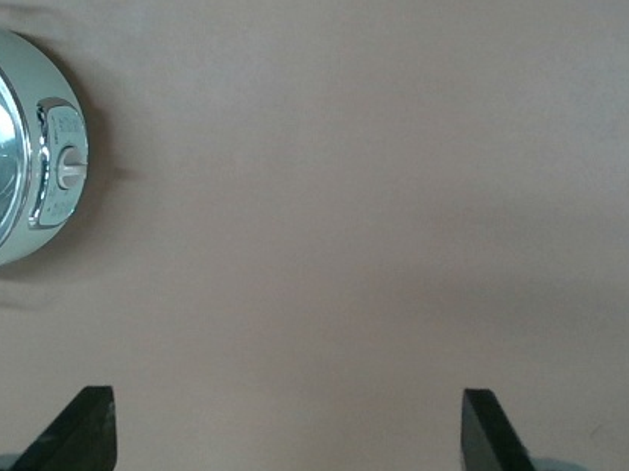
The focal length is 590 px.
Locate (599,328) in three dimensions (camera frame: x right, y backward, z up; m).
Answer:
(0.312, -0.643, -0.102)

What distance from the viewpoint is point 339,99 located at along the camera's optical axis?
0.606 meters

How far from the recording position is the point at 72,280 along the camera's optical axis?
653 mm

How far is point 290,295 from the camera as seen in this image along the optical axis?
0.647 m

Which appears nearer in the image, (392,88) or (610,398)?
(392,88)

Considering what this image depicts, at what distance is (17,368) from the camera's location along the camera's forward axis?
2.212 feet

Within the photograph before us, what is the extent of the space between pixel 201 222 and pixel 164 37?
197 mm

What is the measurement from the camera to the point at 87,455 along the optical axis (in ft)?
0.453

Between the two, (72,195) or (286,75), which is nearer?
(72,195)

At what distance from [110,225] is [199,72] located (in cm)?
19.2

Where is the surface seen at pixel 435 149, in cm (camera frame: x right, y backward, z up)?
(12.7, -61.2, 9.0)

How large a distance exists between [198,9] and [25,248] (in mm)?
290

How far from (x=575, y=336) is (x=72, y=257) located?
21.90 inches

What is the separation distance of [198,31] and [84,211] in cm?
22.9

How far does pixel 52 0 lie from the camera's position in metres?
0.597

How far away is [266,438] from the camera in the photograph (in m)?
0.680

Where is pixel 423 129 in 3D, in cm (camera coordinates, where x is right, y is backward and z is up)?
(11.4, -60.9, 11.1)

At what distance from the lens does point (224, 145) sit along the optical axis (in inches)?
24.37

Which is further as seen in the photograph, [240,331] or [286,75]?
[240,331]

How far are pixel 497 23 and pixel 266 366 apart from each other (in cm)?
44.1

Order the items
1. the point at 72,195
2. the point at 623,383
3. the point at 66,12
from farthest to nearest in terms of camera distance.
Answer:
the point at 623,383, the point at 66,12, the point at 72,195

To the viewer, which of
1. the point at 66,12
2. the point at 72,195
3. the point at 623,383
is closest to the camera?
the point at 72,195

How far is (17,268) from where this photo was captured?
0.652 meters
